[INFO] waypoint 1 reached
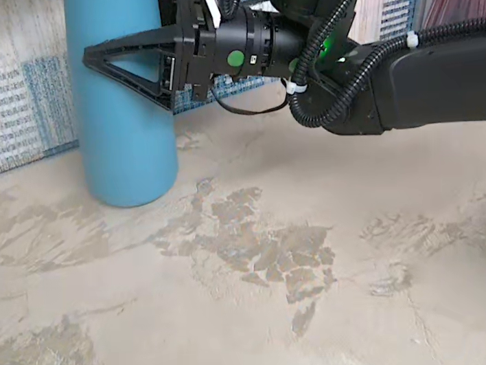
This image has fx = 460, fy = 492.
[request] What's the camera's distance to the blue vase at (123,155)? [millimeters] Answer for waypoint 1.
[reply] About 447 mm
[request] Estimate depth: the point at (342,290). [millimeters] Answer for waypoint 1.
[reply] About 401 mm
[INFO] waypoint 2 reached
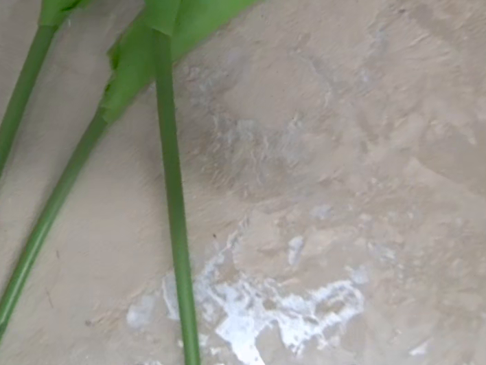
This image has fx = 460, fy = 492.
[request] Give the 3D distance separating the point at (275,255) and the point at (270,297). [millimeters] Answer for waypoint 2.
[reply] About 14 mm
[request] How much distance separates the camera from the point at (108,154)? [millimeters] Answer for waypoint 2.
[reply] About 151 mm
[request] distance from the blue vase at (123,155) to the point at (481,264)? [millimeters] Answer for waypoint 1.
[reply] About 341 mm
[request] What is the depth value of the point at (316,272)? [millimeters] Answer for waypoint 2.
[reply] About 160 mm
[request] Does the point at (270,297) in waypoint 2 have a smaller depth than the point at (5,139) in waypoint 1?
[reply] Yes
